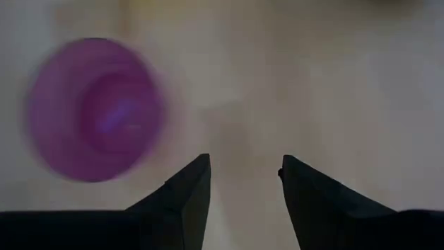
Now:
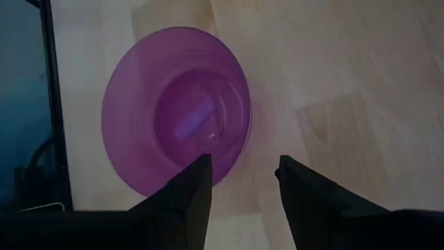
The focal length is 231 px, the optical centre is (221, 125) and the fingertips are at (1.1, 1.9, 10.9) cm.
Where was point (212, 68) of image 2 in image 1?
[130, 73]
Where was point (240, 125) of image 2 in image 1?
[157, 122]
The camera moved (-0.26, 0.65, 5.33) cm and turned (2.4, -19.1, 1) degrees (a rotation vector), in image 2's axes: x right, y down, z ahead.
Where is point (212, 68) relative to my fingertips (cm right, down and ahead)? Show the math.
Same point in image 1: (130, 73)
Lens distortion: small
Corrected for the turn = (130, 73) rotated by (-2.4, 19.1, -1) degrees = (211, 87)
Parallax in y = 87 - 68 = 19 px
Pixels from centre = 87 - 125 = -38 px
Depth = (focal length × move down - pixels from centre × move ahead) / parallax = (231 × 0.65 - (-38) × 5.33) / 19 = (150.15 - (-202.54)) / 19 = 352.69 / 19 = 18.6 cm
Right of the camera = (x - centre x) × depth / focal length = (212 - 221) × 18.6 / 231 = -0.7 cm
Down from the camera = (y - centre y) × depth / focal length = (68 - 125) × 18.6 / 231 = -4.6 cm
Offset = (right, down, depth) - fingertips = (-0.7, -4.6, 18.6) - (1.1, 1.9, 10.9) = (-1.8, -6.5, 7.7) cm
Is that point where the fingertips would close? no
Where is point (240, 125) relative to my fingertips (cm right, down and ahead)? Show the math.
Same point in image 1: (157, 122)
Lens distortion: small
Corrected for the turn = (157, 122) rotated by (-2.4, 19.1, -1) degrees = (236, 132)
Parallax in y = 132 - 125 = 7 px, too small to triangulate
Depth ≈ 17.9 cm
Right of the camera = (x - centre x) × depth / focal length = (240 - 221) × 17.9 / 231 = 1.5 cm
Down from the camera = (y - centre y) × depth / focal length = (125 - 125) × 17.9 / 231 = 0.0 cm
Offset = (right, down, depth) - fingertips = (1.5, 0.0, 17.9) - (1.1, 1.9, 10.9) = (0.4, -1.9, 7.0) cm
Is that point where the fingertips would close? no
